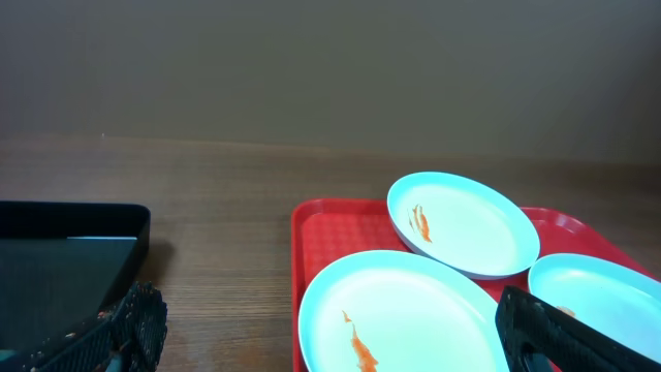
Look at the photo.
Q1. What's the horizontal offset of the plate at pixel (462, 226) from the tool tip in this view?
A. 16.8 cm to the left B. 16.8 cm to the right
A1. B

Q2. Estimate the distance between the fingertips and the red tray at pixel (341, 226).
A. 16.6 cm B. 31.5 cm
A2. B

Q3. Advance the TCP 20 cm along its approach direction: would it remain short of the plate at pixel (462, 226)?
A. Yes B. No
A3. A

